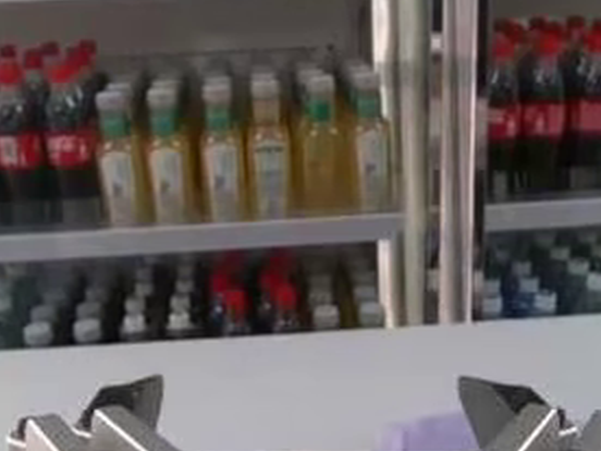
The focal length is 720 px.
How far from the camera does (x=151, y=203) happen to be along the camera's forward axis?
103.6cm

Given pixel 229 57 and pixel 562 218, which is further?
pixel 229 57

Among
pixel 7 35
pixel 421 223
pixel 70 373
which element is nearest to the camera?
pixel 70 373

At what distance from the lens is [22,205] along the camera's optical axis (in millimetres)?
1016

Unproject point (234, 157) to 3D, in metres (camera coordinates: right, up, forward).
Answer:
(-0.096, 0.096, 1.019)

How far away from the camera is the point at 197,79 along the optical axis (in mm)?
1095

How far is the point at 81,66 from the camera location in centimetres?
106.3

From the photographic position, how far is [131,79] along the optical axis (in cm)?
109.0

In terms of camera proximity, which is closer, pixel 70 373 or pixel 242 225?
pixel 70 373

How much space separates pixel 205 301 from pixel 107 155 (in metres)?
0.29

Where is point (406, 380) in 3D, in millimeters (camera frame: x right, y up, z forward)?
(65, -96, 451)

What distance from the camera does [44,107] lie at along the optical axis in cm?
99.2

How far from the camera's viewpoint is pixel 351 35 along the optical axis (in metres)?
1.35

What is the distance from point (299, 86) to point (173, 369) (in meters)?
0.66

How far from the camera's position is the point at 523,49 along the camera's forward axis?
1.09 m

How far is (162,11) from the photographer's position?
1.29 meters

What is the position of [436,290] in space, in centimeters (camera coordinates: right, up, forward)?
(18.4, -8.9, 99.2)

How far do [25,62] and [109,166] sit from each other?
24.7cm

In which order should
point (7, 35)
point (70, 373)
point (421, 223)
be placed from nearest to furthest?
point (70, 373)
point (421, 223)
point (7, 35)

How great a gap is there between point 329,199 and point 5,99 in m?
0.48

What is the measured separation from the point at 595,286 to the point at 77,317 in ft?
2.62

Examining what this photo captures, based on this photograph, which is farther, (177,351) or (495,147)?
(495,147)

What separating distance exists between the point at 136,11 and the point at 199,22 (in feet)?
0.38
